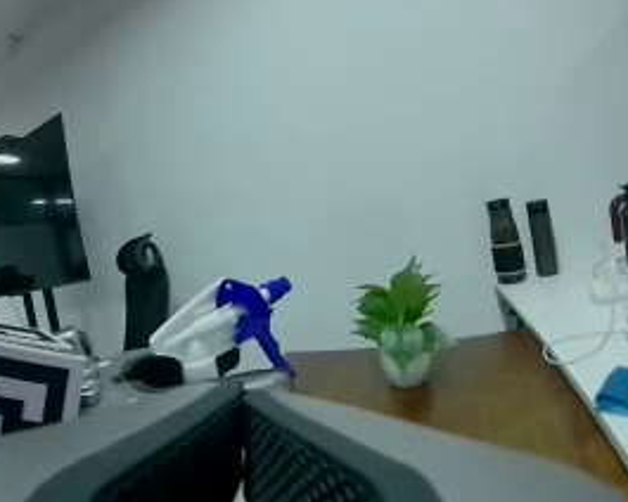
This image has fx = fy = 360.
Q: how about the spot at (323, 346), is it farther than 2 m from the camera
A: No
Q: At what distance from the camera does the spot at (297, 1) appear (m)?
A: 1.14 m.
Q: Measure the spot at (162, 105) to the spot at (41, 48), straight line. Report lengths in m.
A: Just about 1.20 m.
